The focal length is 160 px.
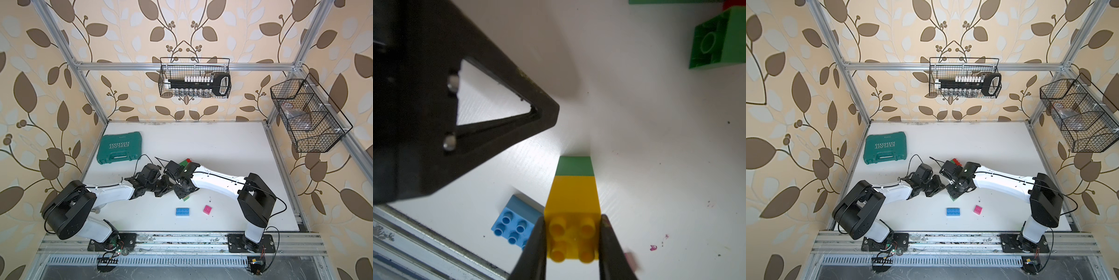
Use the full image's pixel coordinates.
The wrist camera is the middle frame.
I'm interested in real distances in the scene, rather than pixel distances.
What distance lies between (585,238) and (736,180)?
18.7 centimetres

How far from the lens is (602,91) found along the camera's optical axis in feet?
0.455

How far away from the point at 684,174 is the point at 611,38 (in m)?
0.144

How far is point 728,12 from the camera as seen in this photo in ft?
0.311

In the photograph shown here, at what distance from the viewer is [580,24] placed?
12.7 cm

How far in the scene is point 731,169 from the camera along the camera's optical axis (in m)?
0.150

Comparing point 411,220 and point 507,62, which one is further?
point 411,220

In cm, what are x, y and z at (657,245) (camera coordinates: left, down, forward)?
(-11.6, 11.6, 17.8)

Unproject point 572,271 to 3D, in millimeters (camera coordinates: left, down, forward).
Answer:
(-17, 149, 193)

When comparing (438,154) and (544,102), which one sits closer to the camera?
(438,154)

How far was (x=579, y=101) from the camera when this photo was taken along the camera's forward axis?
0.142m

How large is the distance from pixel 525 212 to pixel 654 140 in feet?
0.480

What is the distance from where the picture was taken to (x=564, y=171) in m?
0.129

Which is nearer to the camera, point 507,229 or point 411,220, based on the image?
point 507,229

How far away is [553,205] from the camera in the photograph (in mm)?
91

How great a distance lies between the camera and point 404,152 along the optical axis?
0.159 feet

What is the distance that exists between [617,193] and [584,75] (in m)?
0.116
